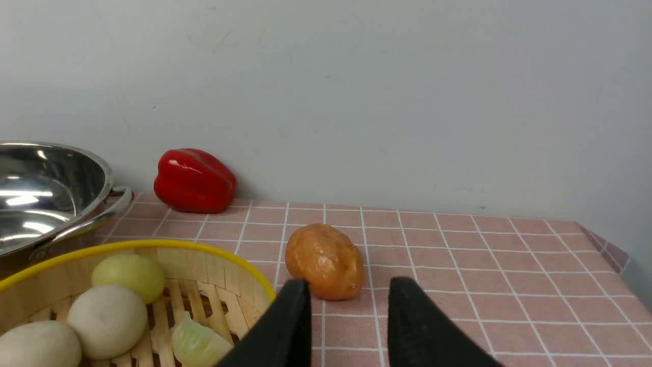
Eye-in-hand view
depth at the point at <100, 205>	17.1 in
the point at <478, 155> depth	23.3 in
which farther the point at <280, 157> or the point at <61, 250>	The point at <280, 157>
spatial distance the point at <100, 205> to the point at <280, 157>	9.1 in
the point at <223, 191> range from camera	22.3 in
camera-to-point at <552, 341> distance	16.1 in
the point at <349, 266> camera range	16.3 in
